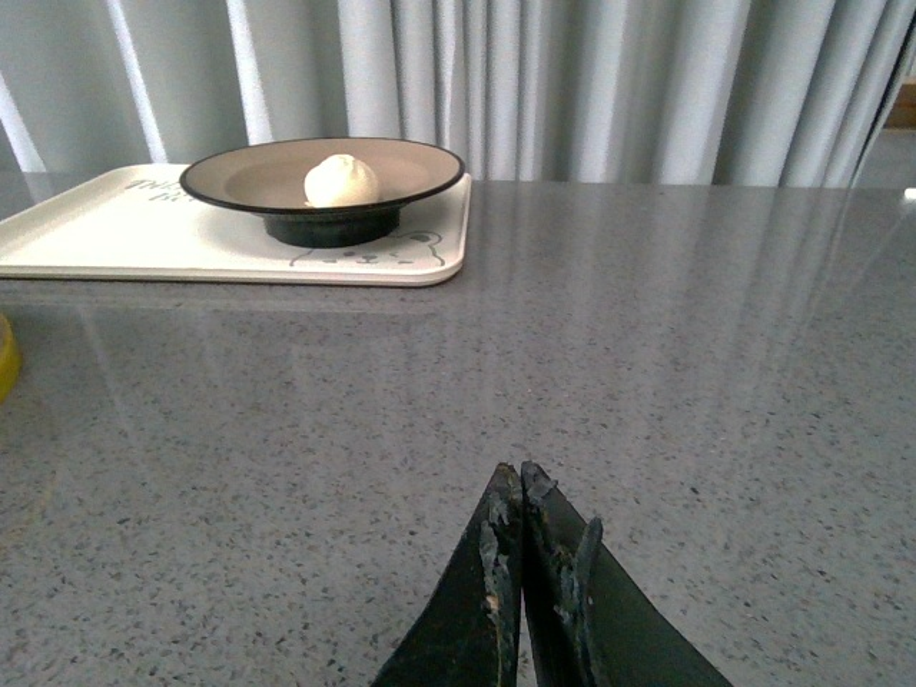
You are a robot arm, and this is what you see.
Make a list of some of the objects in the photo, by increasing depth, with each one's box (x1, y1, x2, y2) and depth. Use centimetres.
- yellow object: [0, 315, 21, 402]; 30.0 cm
- brown bowl: [180, 137, 465, 248]; 49.9 cm
- white tray: [0, 165, 471, 286]; 50.9 cm
- white curtain: [0, 0, 916, 186]; 58.0 cm

